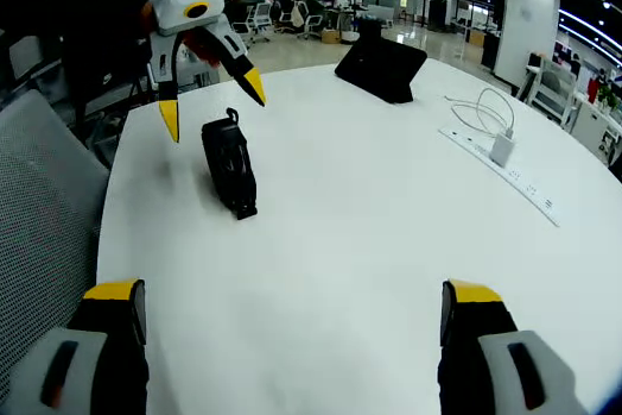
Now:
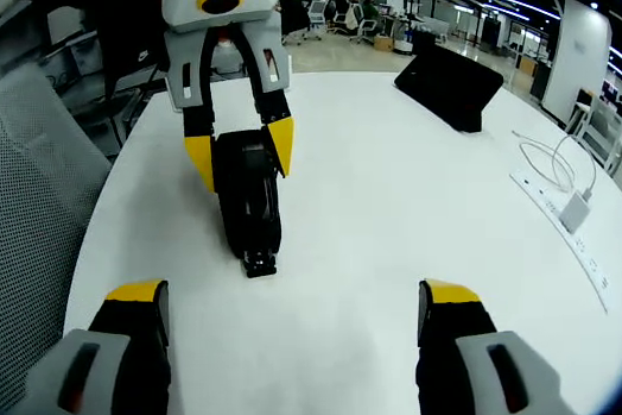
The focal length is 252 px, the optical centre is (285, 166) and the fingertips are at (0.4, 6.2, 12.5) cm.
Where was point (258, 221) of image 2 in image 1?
[239, 176]
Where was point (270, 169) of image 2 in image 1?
[242, 139]
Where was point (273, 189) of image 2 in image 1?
[246, 155]
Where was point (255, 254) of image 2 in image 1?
[240, 201]
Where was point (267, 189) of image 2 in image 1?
[242, 154]
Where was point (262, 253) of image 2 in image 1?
[246, 202]
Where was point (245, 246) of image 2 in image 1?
[232, 197]
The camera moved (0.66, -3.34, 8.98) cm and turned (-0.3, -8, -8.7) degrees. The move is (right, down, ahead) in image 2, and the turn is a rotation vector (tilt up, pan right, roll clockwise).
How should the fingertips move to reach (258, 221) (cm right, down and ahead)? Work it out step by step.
In image 1: (239, 176)
Lens distortion: small
Corrected for the turn = (239, 176) rotated by (0.3, 8, 8.7) degrees = (274, 170)
Parallax in y = 170 - 221 = -51 px
Pixels from centre = 170 - 166 = 4 px
Depth = (focal length * move down - pixels from centre * move ahead) / parallax = (252 * (-3.34) - 4 * 8.98) / (-51) = (-841.68 - 35.92) / (-51) = -877.6 / (-51) = 17.2 cm
Right of the camera: about -1.9 cm
Down from the camera: about 3.9 cm
Offset = (right, down, depth) - fingertips = (-1.9, 3.9, 17.2) - (0.4, 6.2, 12.5) = (-2.3, -2.3, 4.7) cm
Between the fingers? no
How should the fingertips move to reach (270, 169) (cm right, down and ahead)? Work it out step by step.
In image 1: (242, 139)
Lens distortion: small
Corrected for the turn = (242, 139) rotated by (0.3, 8, 8.7) degrees = (282, 135)
Parallax in y = 135 - 169 = -34 px
Pixels from centre = 135 - 166 = -31 px
Depth = (focal length * move down - pixels from centre * move ahead) / parallax = (252 * (-3.34) - (-31) * 8.98) / (-34) = (-841.68 - (-278.38)) / (-34) = -563.3 / (-34) = 16.6 cm
Right of the camera = (x - centre x) * depth / focal length = (270 - 285) * 16.6 / 252 = -1.0 cm
Down from the camera = (y - centre y) * depth / focal length = (169 - 166) * 16.6 / 252 = 0.2 cm
Offset = (right, down, depth) - fingertips = (-1.0, 0.2, 16.6) - (0.4, 6.2, 12.5) = (-1.4, -6.0, 4.1) cm
Between the fingers? no
